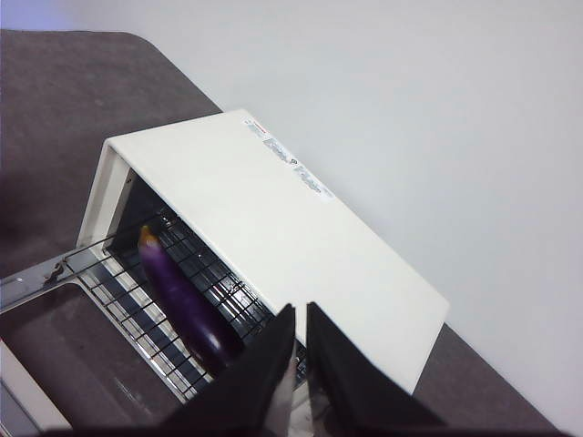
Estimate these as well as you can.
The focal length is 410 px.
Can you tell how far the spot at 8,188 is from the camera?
Roughly 52.2cm.
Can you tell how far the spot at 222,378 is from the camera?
Roughly 7.9cm.
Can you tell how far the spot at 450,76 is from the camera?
Roughly 63.5cm.
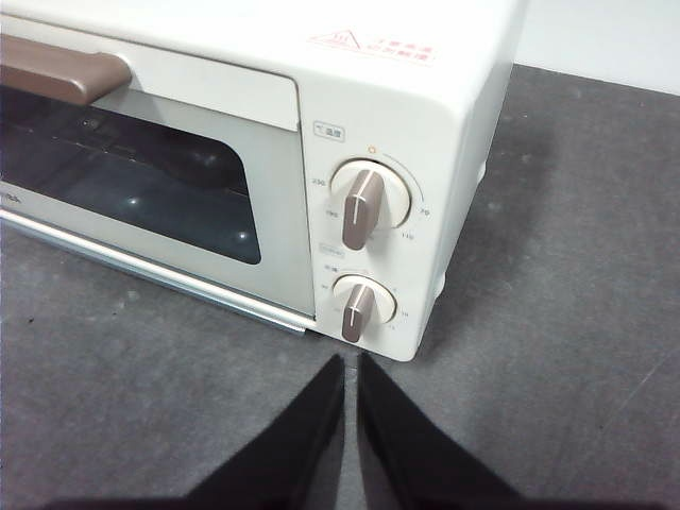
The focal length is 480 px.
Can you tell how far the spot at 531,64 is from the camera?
Roughly 60.0cm.
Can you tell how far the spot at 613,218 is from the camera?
Roughly 41.8cm.
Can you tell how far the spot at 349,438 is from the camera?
Roughly 28.7cm.
